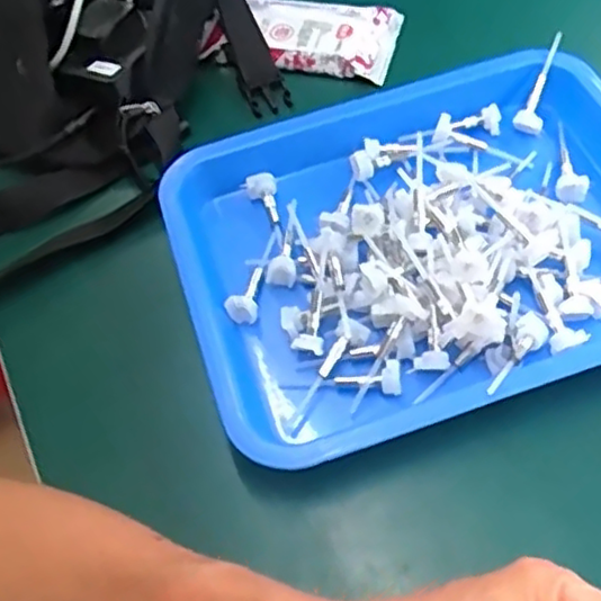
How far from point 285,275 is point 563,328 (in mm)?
155

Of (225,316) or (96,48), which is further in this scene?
(96,48)

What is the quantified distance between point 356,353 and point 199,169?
15.6cm

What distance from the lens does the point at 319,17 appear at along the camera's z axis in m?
0.533

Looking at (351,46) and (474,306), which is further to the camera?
(351,46)

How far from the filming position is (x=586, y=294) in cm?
40.1

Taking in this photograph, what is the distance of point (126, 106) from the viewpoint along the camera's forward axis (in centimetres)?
48.6

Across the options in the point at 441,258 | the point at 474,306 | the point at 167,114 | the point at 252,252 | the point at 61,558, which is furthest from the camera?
the point at 167,114

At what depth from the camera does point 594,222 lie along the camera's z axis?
0.420 m

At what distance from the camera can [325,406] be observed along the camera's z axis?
1.303 feet

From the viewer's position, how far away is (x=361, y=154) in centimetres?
46.2

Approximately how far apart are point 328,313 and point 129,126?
0.633 feet

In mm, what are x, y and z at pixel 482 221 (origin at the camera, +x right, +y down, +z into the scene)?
(105, -46, 425)

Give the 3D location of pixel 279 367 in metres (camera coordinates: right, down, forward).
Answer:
(-0.011, 0.037, 0.404)

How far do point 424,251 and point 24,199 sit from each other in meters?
0.260

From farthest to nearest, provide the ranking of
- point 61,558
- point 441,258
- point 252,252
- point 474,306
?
point 252,252 > point 441,258 > point 474,306 > point 61,558

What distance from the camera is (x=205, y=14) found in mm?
550

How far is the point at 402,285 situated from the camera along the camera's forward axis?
404mm

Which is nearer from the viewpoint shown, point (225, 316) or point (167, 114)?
point (225, 316)

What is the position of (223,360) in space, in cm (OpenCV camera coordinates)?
(-4.1, 3.2, 39.8)

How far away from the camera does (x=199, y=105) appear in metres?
0.525

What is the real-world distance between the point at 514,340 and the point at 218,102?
0.939ft

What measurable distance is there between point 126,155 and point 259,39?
142 millimetres
